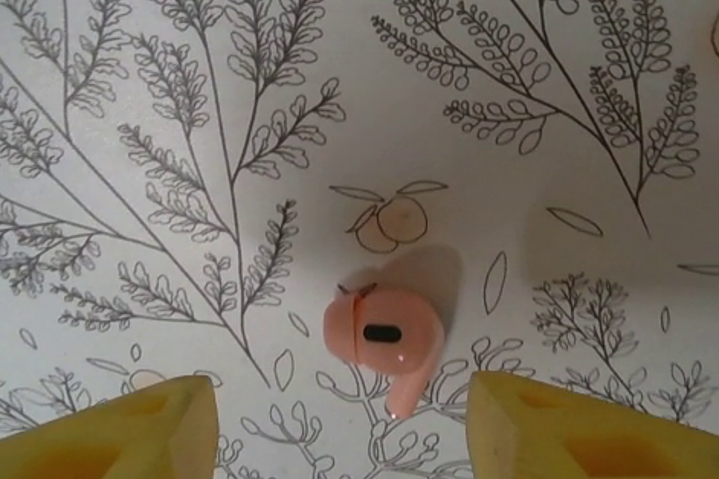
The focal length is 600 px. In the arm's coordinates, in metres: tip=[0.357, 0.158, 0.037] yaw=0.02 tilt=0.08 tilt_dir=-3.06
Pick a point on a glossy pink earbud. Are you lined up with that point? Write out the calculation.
Glossy pink earbud: at (385, 330)
Where the gripper would land: (346, 339)
Gap right in the picture ≈ 0.007 m
Gap up in the picture ≈ 0.005 m
Picture right, in the arm's axes = (cos(yaw), sin(yaw)) = (cos(0.02), sin(0.02)) = (1.000, 0.020)
Picture up, in the arm's axes = (-sin(yaw), cos(yaw)) = (-0.020, 1.000)
Move = gap right × picture right + gap up × picture up = 0.007 × (1.000, 0.020) + 0.005 × (-0.020, 1.000) = (0.007, 0.005) m
Target = tip + move = (0.357, 0.158) + (0.007, 0.005) = (0.364, 0.163) m
Distance to move = √(0.007² + 0.005²) = 0.009 m
Lined up (within 0.02 m)? 0.009 < 0.02, so yes
